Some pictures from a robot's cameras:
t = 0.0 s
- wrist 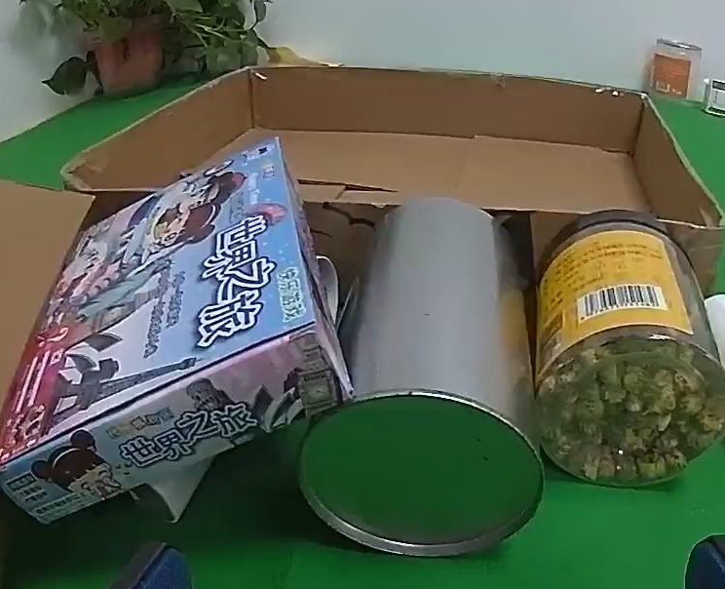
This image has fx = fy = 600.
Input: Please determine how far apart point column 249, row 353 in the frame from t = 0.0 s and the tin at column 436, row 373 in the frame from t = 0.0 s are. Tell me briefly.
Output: They're about 58 millimeters apart.
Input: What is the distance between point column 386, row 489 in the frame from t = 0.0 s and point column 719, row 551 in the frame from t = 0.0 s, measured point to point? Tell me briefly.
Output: They're about 127 millimeters apart.
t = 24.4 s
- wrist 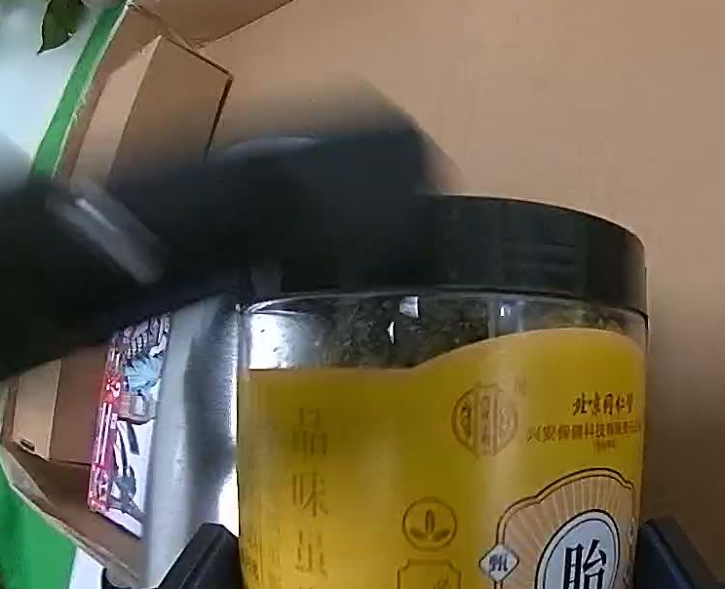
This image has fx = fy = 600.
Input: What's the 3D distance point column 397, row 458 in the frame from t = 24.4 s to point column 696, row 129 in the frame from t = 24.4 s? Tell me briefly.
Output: It's about 154 millimeters.
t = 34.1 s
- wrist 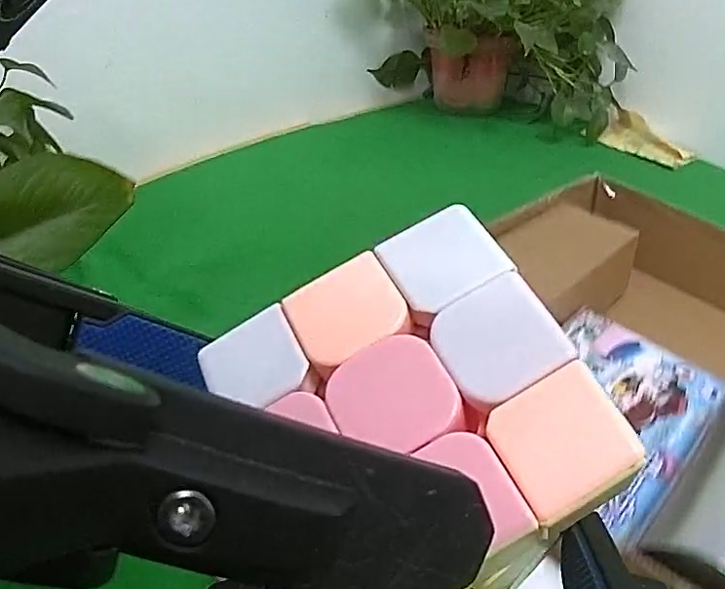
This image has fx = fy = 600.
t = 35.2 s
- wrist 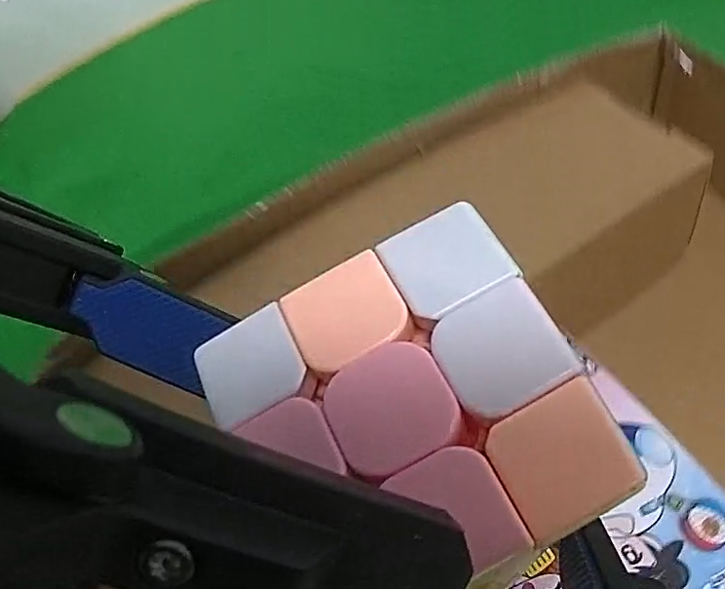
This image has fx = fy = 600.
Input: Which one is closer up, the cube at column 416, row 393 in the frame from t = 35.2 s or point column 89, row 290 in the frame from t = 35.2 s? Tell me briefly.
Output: Pretty sure it's the cube at column 416, row 393 in the frame from t = 35.2 s.
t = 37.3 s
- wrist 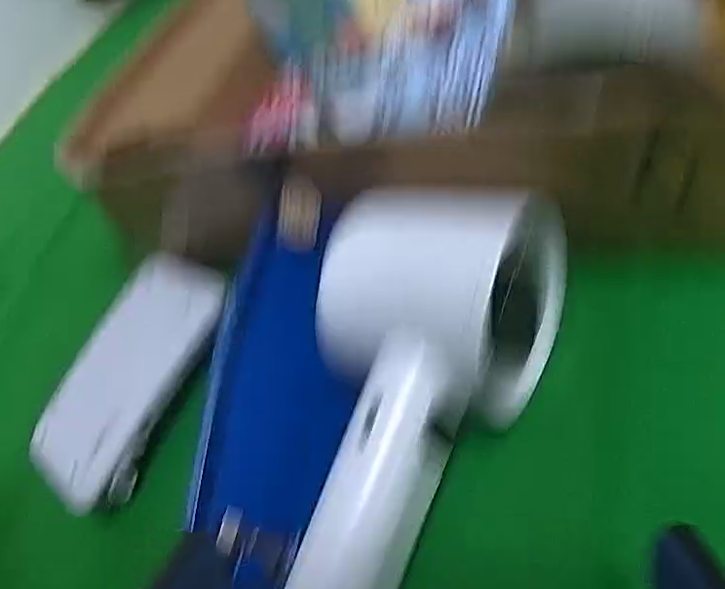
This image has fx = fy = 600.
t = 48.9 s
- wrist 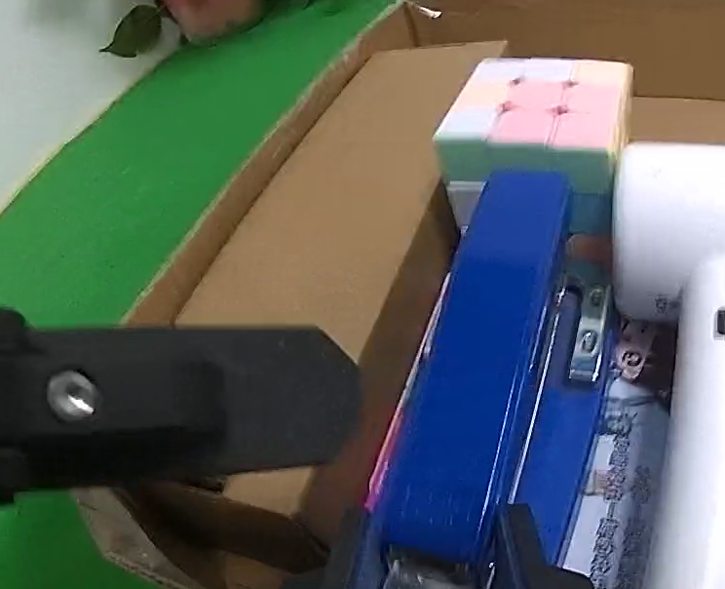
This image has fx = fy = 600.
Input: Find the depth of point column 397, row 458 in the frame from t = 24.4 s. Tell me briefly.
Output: I'd estimate 81 millimeters.
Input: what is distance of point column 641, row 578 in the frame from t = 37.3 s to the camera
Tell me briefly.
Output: Close to 142 millimeters.
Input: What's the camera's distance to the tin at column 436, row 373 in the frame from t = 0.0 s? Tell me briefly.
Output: Looks like 184 millimeters.
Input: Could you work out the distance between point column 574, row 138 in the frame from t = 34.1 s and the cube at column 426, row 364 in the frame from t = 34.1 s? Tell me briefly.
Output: I'd say 905 millimeters.
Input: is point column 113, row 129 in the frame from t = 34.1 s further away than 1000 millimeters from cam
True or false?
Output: False.
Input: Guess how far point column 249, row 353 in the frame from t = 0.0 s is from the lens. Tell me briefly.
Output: Estimated at 168 millimeters.
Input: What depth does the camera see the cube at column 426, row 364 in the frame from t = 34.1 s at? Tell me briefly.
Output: About 106 millimeters from the camera.
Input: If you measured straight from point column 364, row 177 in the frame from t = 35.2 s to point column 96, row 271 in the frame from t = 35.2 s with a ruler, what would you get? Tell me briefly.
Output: I'd say 143 millimeters.
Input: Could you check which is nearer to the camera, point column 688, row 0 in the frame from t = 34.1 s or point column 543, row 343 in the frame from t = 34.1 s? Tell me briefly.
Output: Point column 543, row 343 in the frame from t = 34.1 s, by the look of it.
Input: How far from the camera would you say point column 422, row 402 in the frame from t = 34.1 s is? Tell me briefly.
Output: It's roughly 103 millimeters from the lens.
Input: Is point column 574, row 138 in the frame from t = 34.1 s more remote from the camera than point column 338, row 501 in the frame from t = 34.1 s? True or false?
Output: True.
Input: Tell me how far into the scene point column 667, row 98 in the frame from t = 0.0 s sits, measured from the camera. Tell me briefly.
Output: 906 millimeters.
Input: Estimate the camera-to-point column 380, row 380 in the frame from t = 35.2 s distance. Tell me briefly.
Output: Depth: 105 millimeters.
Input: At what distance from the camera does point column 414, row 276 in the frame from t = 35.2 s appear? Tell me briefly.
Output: About 113 millimeters from the camera.
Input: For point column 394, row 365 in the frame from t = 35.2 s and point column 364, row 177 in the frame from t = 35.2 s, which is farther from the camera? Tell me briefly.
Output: Point column 364, row 177 in the frame from t = 35.2 s is the farther one.
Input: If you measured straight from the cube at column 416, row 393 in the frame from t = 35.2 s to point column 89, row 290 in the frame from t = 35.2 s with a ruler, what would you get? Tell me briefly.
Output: Roughly 81 millimeters in a straight line.
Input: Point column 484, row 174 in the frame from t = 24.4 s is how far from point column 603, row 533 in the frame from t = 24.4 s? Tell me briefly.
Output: Close to 154 millimeters.
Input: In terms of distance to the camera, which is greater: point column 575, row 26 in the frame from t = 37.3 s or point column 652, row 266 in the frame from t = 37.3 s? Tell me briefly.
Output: My answer is point column 652, row 266 in the frame from t = 37.3 s.
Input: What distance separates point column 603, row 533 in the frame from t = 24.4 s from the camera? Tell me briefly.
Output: I'd estimate 84 millimeters.
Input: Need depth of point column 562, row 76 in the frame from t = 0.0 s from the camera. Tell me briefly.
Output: 1005 millimeters, roughly.
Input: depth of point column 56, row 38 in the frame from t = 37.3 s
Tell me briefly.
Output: I'd say 794 millimeters.
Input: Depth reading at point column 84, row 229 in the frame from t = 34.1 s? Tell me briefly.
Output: It's about 411 millimeters away.
